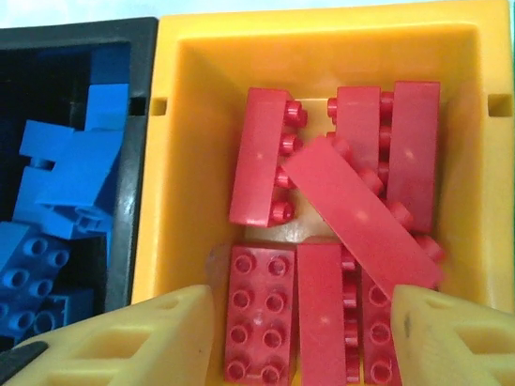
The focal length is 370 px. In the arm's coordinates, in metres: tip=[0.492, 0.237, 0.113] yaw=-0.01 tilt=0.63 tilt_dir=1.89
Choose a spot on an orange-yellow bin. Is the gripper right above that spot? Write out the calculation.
Orange-yellow bin: pixel (338, 20)
Spot straight below the gripper: (337, 269)
Gap right in the picture ≈ 0.008 m
Gap up in the picture ≈ 0.087 m
Picture right, in the arm's axes = (cos(yaw), sin(yaw)) = (cos(-0.01), sin(-0.01)) = (1.000, -0.010)
Picture up, in the arm's axes = (-sin(yaw), cos(yaw)) = (0.010, 1.000)
Move = gap right · picture right + gap up · picture up = 0.008 · (1.000, -0.010) + 0.087 · (0.010, 1.000) = (0.009, 0.087) m
New position = tip + move = (0.492, 0.237) + (0.009, 0.087) = (0.501, 0.324) m
Length of the move = √(0.009² + 0.087²) = 0.087 m
Lined up (within 0.02 m)? 0.087 ≥ 0.02, so no
